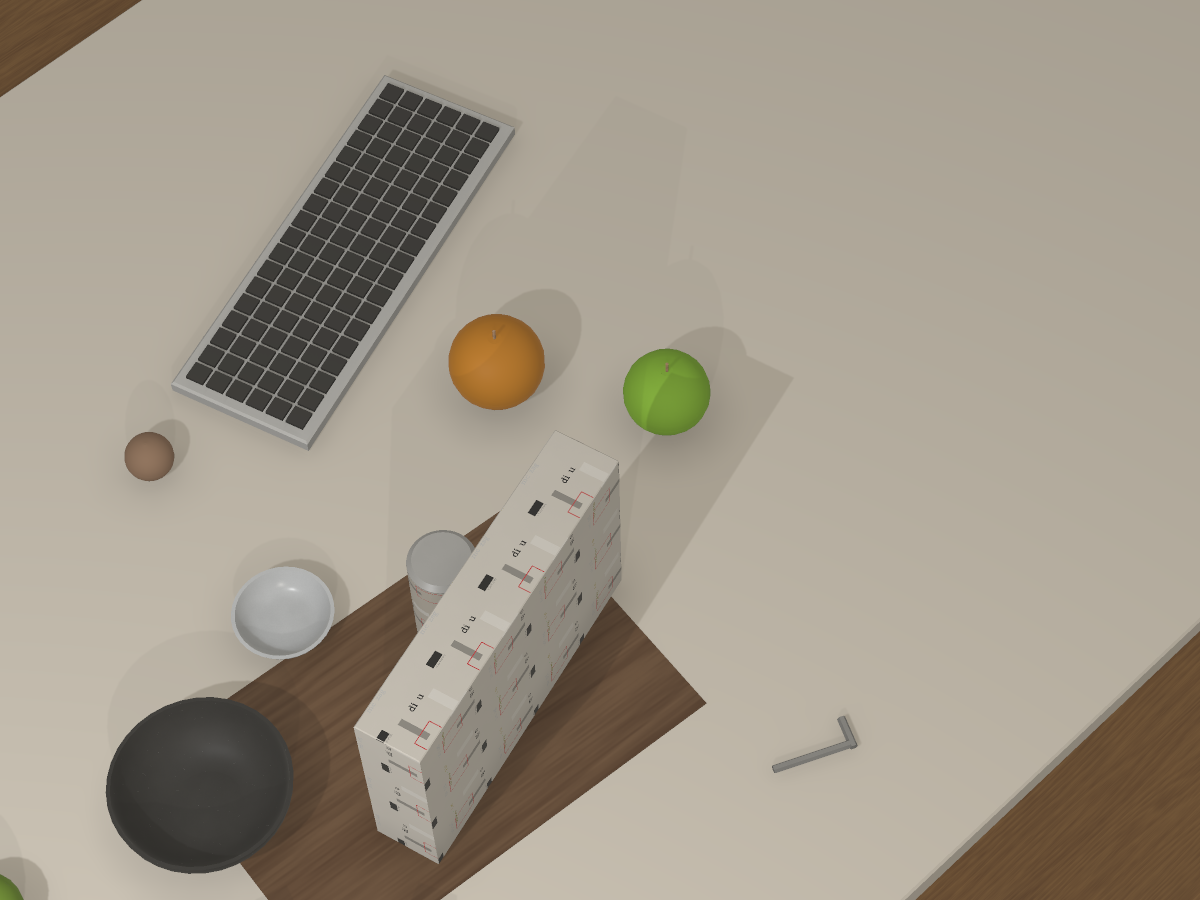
The depth at the ball at (x=149, y=456) is 2.1 m.
The range from the camera to the box at (x=493, y=647) is 1.9 m.
